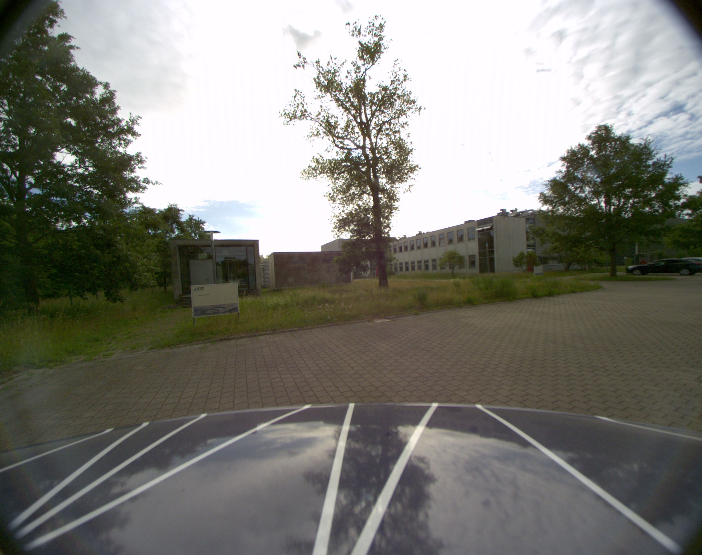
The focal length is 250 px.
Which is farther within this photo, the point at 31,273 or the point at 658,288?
the point at 658,288

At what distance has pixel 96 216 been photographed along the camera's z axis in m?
10.6

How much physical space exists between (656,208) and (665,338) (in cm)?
1950

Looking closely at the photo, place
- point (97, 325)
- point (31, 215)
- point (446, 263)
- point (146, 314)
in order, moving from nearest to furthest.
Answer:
point (31, 215) < point (97, 325) < point (146, 314) < point (446, 263)

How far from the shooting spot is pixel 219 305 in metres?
7.74

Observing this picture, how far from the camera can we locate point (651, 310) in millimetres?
7826

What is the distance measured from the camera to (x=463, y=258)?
34.8 meters

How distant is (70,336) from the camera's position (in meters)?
7.05

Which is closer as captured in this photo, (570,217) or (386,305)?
(386,305)

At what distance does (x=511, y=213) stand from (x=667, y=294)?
32001 millimetres

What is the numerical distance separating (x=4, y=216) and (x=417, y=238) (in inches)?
1779

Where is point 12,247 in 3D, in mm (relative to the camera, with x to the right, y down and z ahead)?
(-12637, -1217, 9152)

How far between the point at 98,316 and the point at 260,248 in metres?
11.2

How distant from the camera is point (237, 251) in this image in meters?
23.2

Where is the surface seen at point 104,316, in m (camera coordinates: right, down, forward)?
(-10.45, 1.54, 10.41)

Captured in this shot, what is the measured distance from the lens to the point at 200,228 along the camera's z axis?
4260 centimetres

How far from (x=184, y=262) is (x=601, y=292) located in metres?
27.2

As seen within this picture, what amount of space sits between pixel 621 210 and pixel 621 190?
4.63 ft

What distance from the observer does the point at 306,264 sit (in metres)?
26.7

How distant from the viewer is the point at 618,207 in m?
17.4

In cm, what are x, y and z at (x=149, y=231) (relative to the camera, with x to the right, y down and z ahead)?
(-1001, -238, 1214)

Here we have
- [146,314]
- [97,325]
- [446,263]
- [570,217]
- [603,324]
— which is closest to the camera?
[603,324]

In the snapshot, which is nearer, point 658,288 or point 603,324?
point 603,324
